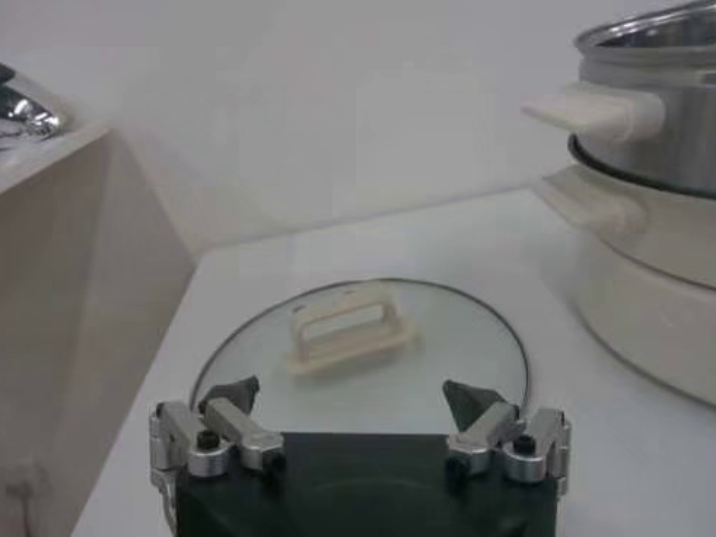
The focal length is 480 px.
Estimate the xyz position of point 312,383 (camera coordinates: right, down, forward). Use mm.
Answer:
(-39, 97, 404)

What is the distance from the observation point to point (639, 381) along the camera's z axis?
35.3 centimetres

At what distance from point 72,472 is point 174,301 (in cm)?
45.5

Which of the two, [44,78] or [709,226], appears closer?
[709,226]

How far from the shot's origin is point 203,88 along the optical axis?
0.590m

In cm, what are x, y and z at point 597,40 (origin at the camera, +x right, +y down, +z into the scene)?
(17.8, -17.0, 36.4)

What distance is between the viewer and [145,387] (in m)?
0.436

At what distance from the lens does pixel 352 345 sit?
392 mm

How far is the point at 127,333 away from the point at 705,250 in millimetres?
741

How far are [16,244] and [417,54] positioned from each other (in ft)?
2.008

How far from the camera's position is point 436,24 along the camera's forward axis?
0.582 m

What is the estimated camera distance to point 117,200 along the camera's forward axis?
646mm

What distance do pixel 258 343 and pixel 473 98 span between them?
0.414 meters

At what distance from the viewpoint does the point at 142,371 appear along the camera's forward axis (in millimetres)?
781

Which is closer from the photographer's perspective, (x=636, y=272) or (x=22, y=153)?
(x=636, y=272)

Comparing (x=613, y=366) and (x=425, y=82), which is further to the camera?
(x=425, y=82)

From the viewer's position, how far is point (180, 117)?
0.604 meters
